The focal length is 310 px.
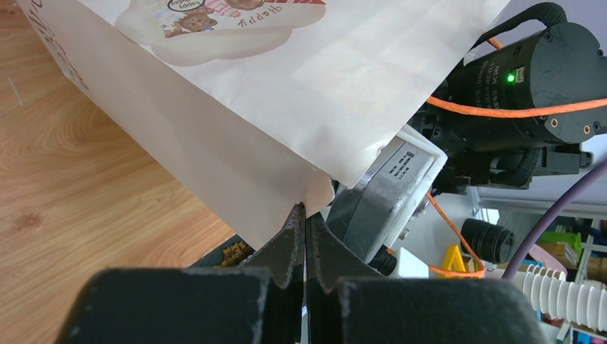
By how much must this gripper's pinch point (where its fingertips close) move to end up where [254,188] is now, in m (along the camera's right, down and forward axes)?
(-0.026, -0.011, 0.004)

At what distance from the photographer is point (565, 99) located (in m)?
0.14

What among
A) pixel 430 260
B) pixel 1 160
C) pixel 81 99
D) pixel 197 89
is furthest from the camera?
pixel 430 260

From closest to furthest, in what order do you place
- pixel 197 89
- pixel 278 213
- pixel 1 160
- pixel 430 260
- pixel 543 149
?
pixel 197 89 < pixel 278 213 < pixel 543 149 < pixel 1 160 < pixel 430 260

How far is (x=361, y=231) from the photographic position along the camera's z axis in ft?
0.40

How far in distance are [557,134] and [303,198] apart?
0.12 meters

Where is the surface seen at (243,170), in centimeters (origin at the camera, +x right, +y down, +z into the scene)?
(-3.2, -0.2, 15.0)

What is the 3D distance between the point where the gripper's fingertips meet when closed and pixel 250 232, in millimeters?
55

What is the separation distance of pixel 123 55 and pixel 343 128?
0.403 feet

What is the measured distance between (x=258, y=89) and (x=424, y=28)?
0.293ft

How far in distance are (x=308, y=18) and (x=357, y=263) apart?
4.70 inches

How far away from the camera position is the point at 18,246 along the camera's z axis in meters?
0.25

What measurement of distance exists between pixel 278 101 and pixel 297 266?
0.228 feet

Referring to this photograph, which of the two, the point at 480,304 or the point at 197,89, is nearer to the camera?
the point at 480,304

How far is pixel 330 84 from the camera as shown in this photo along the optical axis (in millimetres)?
130

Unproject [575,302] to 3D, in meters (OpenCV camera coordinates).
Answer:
(0.605, 0.290, 0.694)

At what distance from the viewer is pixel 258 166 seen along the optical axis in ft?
0.46

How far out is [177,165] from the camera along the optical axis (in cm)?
20.5

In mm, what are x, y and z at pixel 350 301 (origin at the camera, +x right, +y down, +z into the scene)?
(5, 14, 35)

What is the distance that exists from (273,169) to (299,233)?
0.120 feet

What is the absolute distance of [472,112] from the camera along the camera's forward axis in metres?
0.16

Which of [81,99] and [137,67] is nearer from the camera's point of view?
[137,67]

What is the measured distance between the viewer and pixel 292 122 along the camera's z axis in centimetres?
12.1

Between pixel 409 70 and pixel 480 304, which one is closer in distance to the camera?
pixel 480 304

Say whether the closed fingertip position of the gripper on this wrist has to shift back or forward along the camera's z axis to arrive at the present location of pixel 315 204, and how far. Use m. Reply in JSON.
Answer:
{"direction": "back", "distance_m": 0.019}

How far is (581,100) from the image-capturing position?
0.466 ft

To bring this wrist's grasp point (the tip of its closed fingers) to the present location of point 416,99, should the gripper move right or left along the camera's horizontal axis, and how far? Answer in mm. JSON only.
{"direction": "right", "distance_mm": 47}
